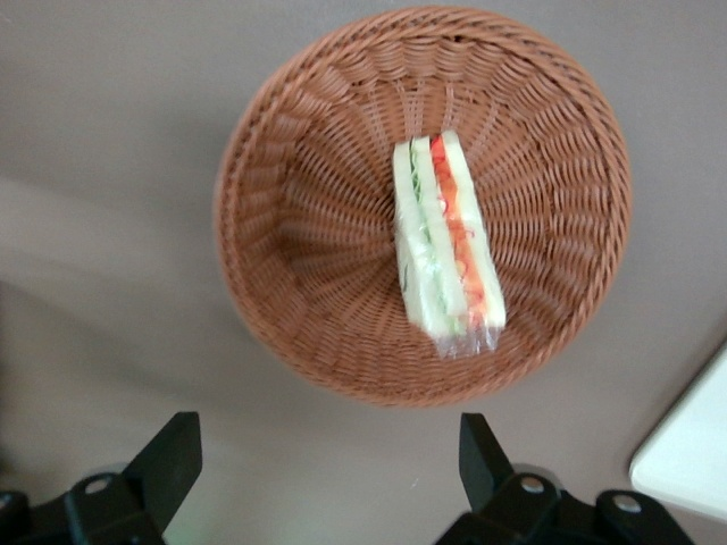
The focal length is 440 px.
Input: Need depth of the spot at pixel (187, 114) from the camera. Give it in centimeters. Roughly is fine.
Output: ~33 centimeters
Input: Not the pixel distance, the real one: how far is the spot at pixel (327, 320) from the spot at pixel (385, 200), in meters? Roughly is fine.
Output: ~0.12 meters
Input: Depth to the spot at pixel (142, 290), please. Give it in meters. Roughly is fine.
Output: ~0.39 meters
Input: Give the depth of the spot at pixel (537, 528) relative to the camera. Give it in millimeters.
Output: ~90 millimeters
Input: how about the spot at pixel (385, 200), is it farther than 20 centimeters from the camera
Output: Yes
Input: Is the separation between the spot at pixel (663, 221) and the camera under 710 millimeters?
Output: Yes
